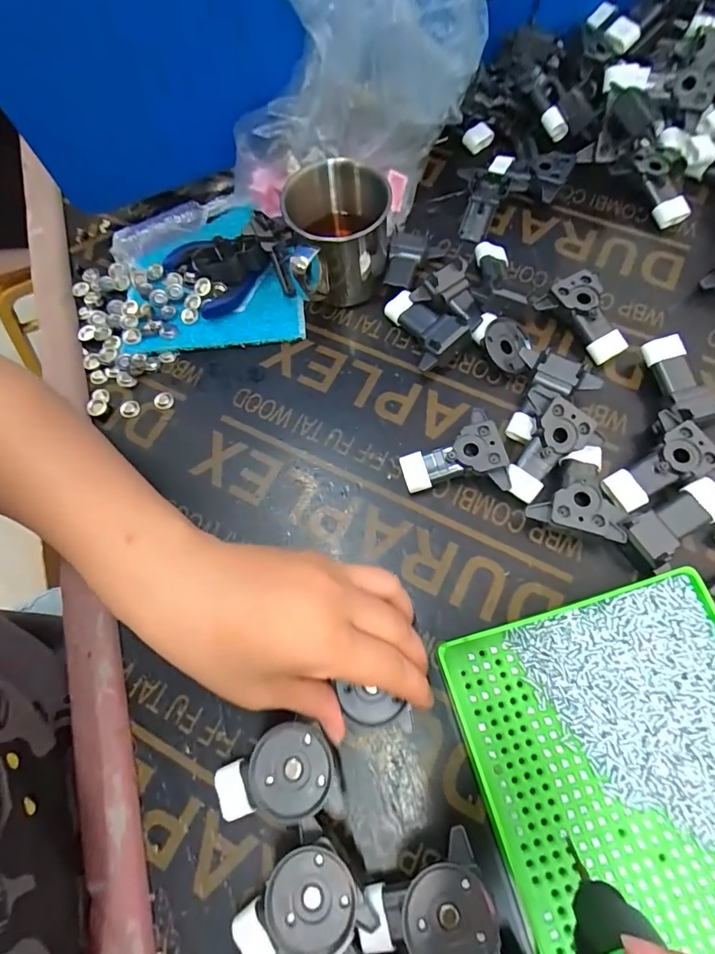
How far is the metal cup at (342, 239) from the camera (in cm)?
34.1
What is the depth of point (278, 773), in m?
0.23
